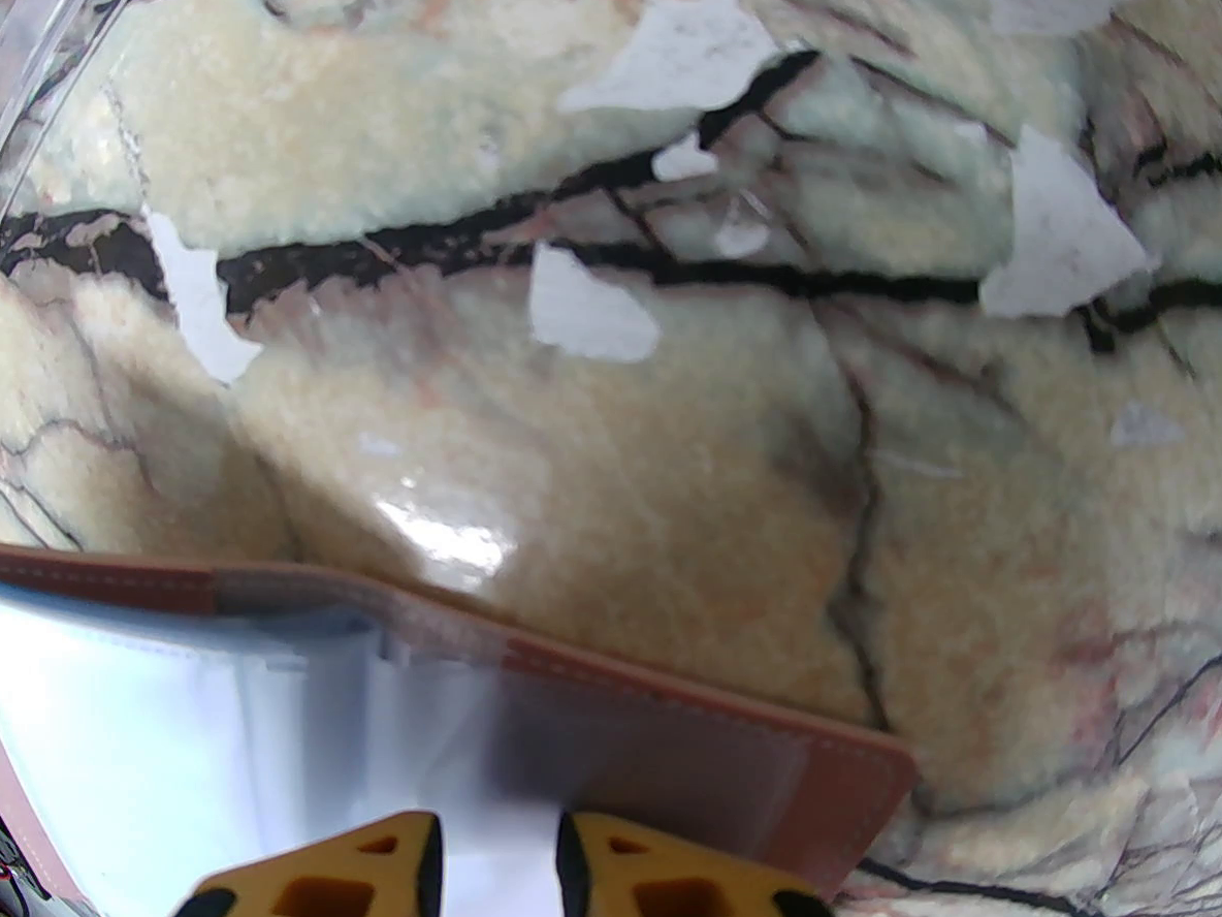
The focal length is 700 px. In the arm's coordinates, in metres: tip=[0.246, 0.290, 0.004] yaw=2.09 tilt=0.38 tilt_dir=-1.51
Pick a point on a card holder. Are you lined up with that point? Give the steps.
Card holder: pixel (698, 722)
Where the gripper would land: (525, 784)
Offset right in the picture ≈ 0.023 m
Offset up in the picture ≈ 0.016 m
Picture right, in the arm's axes = (cos(yaw), sin(yaw)) = (cos(2.09), sin(2.09)) = (-0.496, 0.868)
Picture up, in the arm's axes = (-sin(yaw), cos(yaw)) = (-0.868, -0.496)
Move = offset right · picture right + offset up · picture up = 0.023 · (-0.496, 0.868) + 0.016 · (-0.868, -0.496) = (-0.025, 0.012) m
Target = tip + move = (0.246, 0.290) + (-0.025, 0.012) = (0.221, 0.302) m
Distance to move = √((-0.025)² + 0.012²) = 0.028 m
Lined up (within 0.02 m)? 0.028 ≥ 0.02, so no
